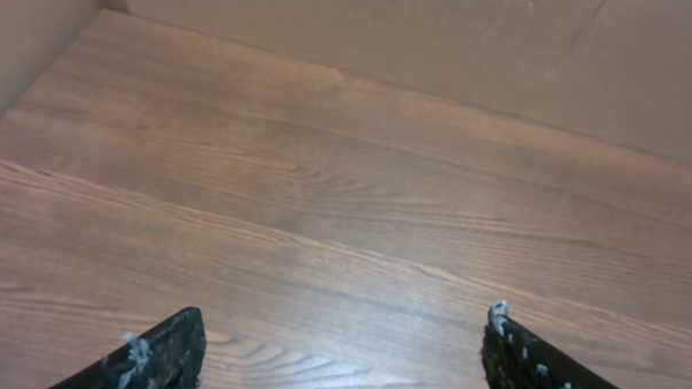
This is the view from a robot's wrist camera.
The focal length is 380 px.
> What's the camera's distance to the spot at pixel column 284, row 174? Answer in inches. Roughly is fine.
The spot at pixel column 284, row 174 sits about 24 inches away.
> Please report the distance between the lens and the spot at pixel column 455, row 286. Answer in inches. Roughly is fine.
I'd estimate 22 inches.
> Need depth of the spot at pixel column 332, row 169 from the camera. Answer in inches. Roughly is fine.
The spot at pixel column 332, row 169 sits about 25 inches away.
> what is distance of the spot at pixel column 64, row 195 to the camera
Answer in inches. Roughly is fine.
22 inches from the camera.
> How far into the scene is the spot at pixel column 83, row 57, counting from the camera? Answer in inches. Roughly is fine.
Roughly 27 inches from the viewpoint.
